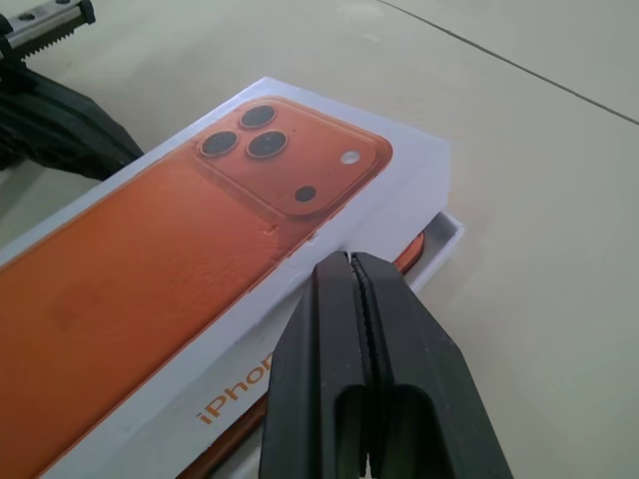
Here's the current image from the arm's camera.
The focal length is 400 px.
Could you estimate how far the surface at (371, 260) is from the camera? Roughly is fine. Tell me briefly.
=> Looking through the camera, the surface at (371, 260) is about 9 centimeters away.
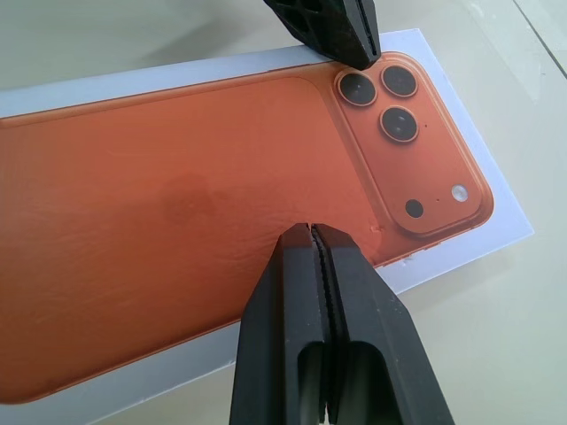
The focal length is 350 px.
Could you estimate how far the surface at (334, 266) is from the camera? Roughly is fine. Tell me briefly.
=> Looking through the camera, the surface at (334, 266) is about 7 centimeters away.
